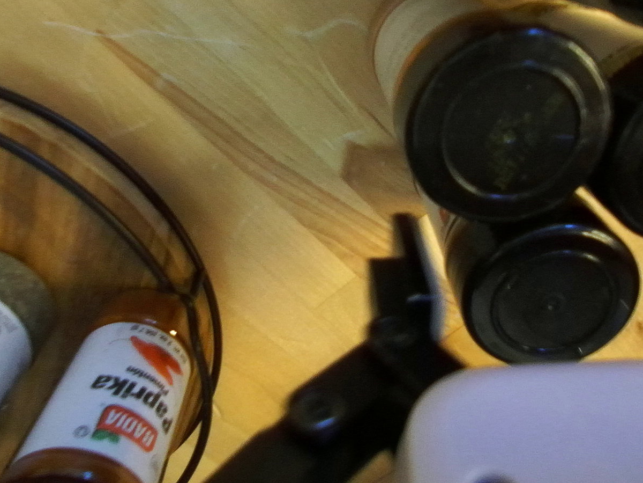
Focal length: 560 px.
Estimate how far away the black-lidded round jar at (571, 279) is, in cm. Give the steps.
Actual span ~ 4.5 cm
Opposite edges: (452, 287), (639, 276)
Span in pixels = sqrt((639 - 452)**2 + (287 - 276)**2) = 187 px
Distance = focal length * actual span / span in pixels = 560 * 4.5 / 187 = 13.5 cm
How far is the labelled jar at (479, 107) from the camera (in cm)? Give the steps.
Actual span ~ 4.2 cm
Opposite edges: (438, 205), (517, 22)
Span in pixels = sqrt((517 - 438)**2 + (205 - 22)**2) = 199 px
Distance = focal length * actual span / span in pixels = 560 * 4.2 / 199 = 11.8 cm
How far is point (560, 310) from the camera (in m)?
0.141
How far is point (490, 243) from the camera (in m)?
0.140
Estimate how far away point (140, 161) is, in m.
0.235
